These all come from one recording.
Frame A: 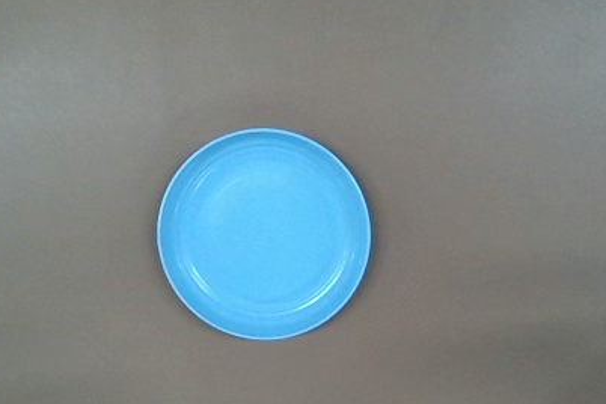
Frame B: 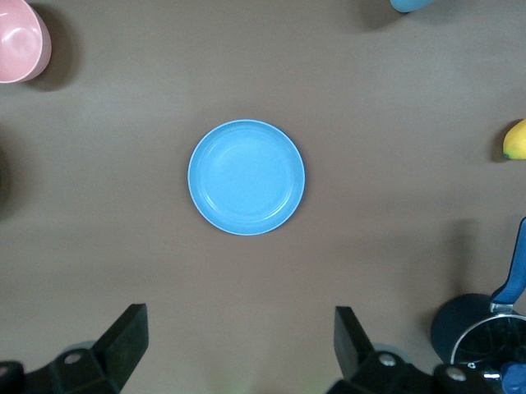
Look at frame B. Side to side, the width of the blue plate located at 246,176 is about 202 mm.
